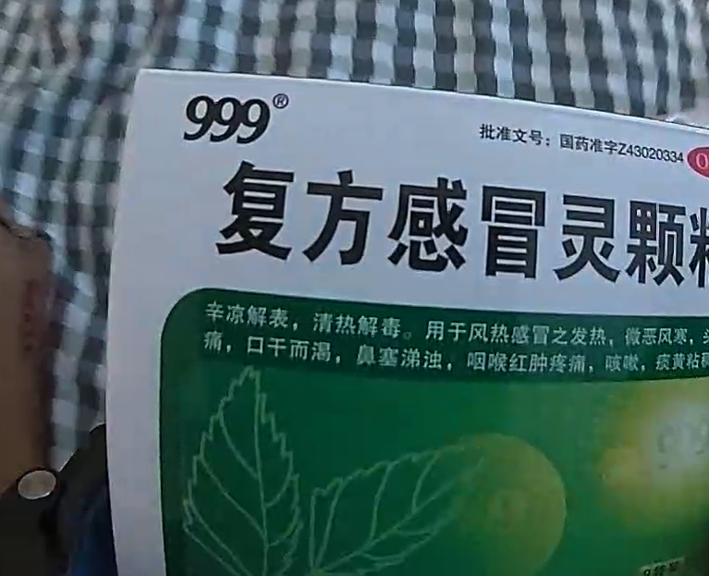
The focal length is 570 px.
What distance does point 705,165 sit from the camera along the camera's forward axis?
0.070m

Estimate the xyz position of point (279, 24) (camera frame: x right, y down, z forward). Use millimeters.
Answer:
(-34, -108, 217)

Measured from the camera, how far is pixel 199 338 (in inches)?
2.77

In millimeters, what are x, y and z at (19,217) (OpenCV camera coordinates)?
(-141, -23, 206)

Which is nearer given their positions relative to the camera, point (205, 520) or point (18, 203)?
point (205, 520)

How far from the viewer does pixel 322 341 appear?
0.070 meters

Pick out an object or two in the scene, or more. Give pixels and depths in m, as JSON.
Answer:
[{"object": "glossy cardboard medicine box", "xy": [436, 316], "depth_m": 0.070}]

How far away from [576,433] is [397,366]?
0.026 m

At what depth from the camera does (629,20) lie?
0.715ft

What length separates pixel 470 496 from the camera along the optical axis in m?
0.070

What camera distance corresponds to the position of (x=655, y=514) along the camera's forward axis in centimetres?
7.1

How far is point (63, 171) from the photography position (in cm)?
20.9

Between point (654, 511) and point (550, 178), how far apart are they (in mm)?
52

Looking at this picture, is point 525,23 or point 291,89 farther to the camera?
point 525,23

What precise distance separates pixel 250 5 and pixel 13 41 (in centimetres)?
11.8

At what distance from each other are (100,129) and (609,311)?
0.686 ft

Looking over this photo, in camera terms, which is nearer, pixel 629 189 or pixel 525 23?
pixel 629 189

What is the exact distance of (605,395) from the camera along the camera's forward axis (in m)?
0.070
